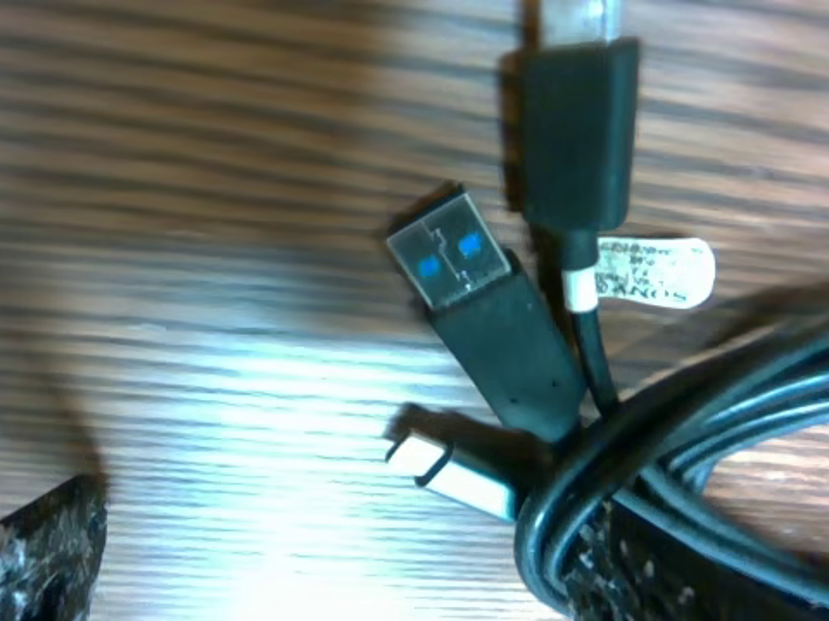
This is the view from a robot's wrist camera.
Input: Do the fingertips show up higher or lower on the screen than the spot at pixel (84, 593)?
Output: higher
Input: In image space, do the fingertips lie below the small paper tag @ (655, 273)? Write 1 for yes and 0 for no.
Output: 1
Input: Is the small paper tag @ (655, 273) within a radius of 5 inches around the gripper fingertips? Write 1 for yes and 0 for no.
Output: 1
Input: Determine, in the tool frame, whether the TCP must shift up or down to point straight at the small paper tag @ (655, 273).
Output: up
